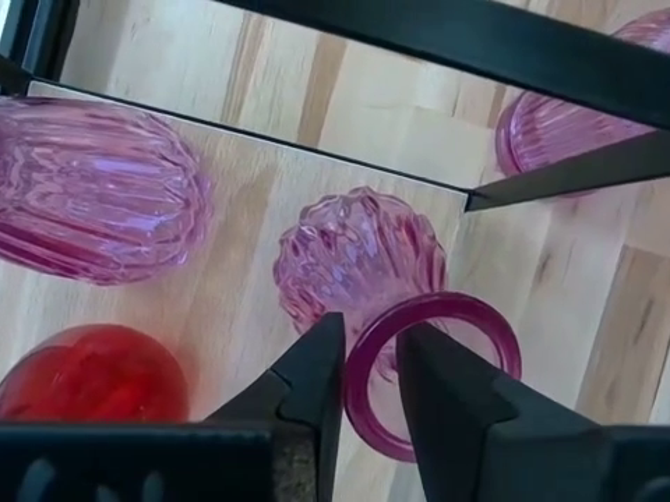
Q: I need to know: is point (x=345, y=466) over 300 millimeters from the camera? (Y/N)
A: N
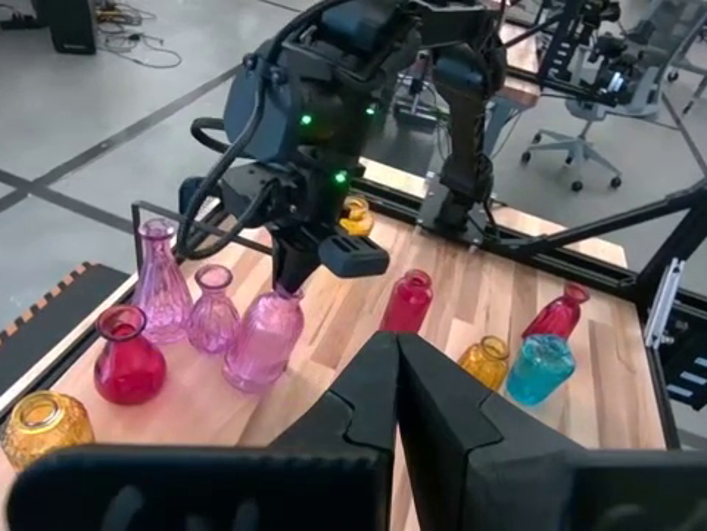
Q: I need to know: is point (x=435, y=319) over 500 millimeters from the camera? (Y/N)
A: Y
